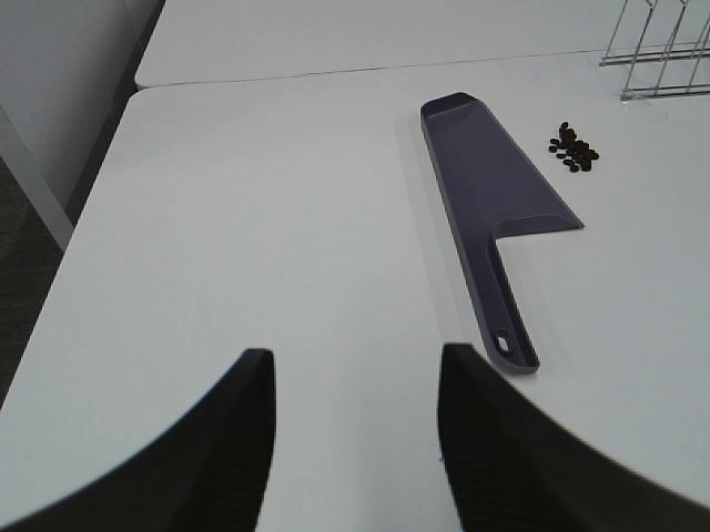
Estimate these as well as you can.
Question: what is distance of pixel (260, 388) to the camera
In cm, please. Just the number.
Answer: 11

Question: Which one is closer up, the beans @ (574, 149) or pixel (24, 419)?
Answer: pixel (24, 419)

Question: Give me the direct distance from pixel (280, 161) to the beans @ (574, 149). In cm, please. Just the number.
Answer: 29

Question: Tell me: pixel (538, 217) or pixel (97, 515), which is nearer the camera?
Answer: pixel (97, 515)

